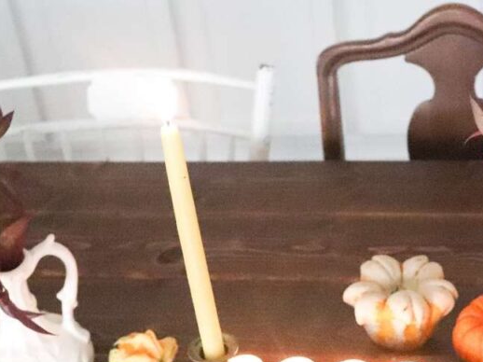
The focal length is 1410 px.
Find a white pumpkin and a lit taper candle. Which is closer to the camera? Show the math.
White pumpkin: pixel (401, 300), depth ≈ 130.4 cm
Lit taper candle: pixel (192, 243), depth ≈ 110.3 cm
Compare the depths: 110.3 < 130.4
Closer: lit taper candle
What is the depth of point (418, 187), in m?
1.74
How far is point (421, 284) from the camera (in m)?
1.35
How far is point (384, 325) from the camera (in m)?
1.31
